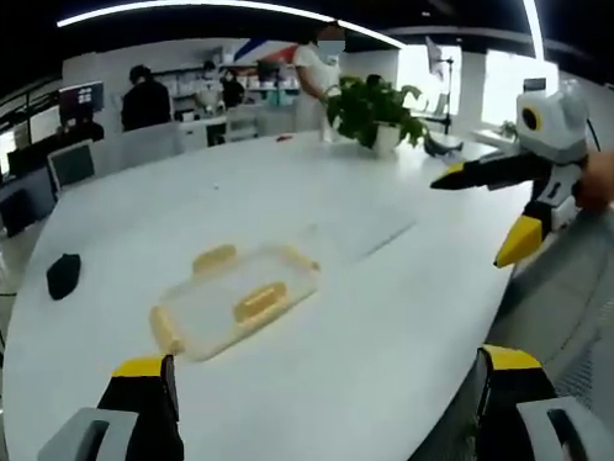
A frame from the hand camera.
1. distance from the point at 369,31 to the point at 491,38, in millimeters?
Close to 2621 mm.
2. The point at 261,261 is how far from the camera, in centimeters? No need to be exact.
The depth is 34 cm.
